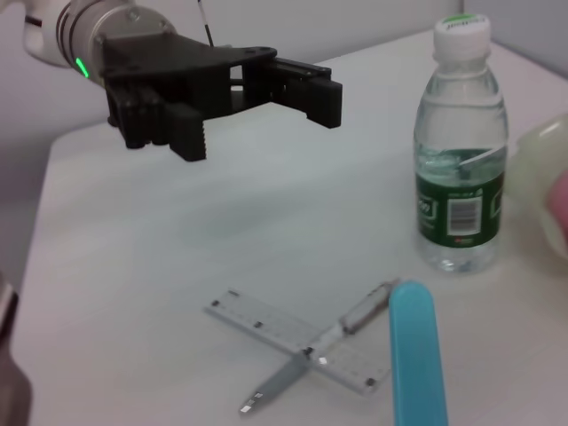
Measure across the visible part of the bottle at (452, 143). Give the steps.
Actual size: about 5.7 cm
Opposite edges: (414, 143), (507, 143)
Apparent size = 507 - 414 = 93 px
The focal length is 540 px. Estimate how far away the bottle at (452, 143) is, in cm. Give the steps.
Depth = focal length * actual size / apparent size = 540 * 5.7 / 93 = 33.1 cm
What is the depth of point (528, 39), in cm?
65.6
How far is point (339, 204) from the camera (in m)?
0.49
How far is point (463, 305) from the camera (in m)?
0.38
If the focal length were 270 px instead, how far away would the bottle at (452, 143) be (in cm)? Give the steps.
Depth = focal length * actual size / apparent size = 270 * 5.7 / 93 = 16.5 cm
